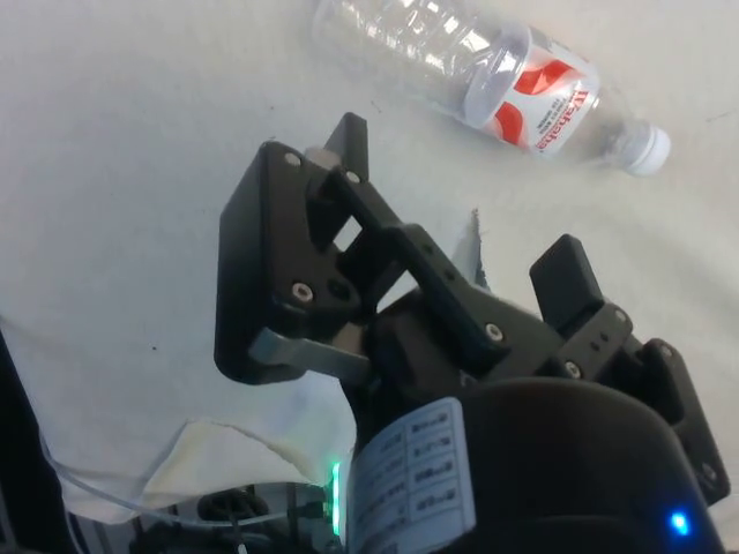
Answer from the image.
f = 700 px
Q1. Depth check: is the spot at (722, 386) in front of the spot at (493, 106) from the camera's point of view? Format: JSON
A1. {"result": false}

Q2. Could you tell me how far apart the spot at (722, 386) and the spot at (493, 106) really are, in m? No need to be exact. Format: JSON
A2. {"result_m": 0.37}

Q3. Please report the distance between the lens and the spot at (28, 199). (Unit: m) No need to be exact. Format: JSON
A3. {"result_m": 0.50}

Q4. Checking: how far is the spot at (244, 435) from my camera right now, in m? No need to be exact. Format: JSON
A4. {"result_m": 0.64}

Q5. distance from camera to the spot at (326, 395), in m? No need to be exact. Format: JSON
A5. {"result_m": 0.60}

